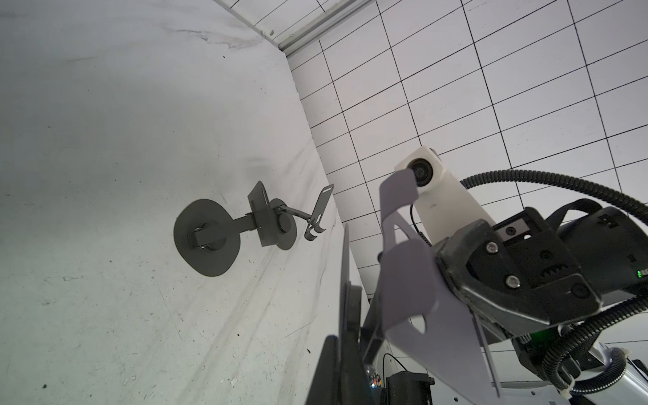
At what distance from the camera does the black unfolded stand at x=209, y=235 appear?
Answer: Roughly 0.27 meters
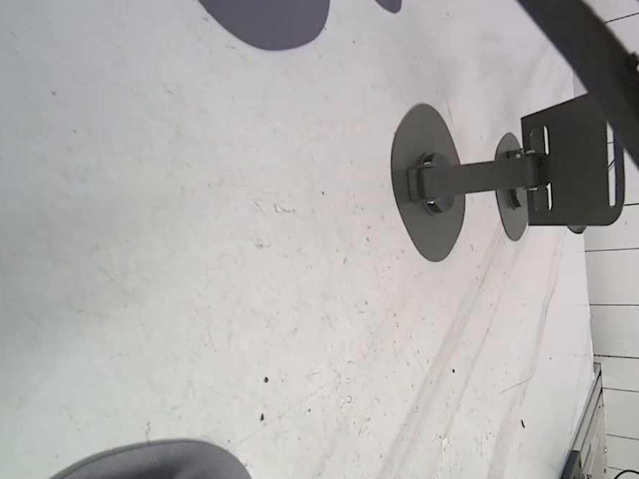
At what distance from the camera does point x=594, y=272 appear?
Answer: Roughly 0.64 meters
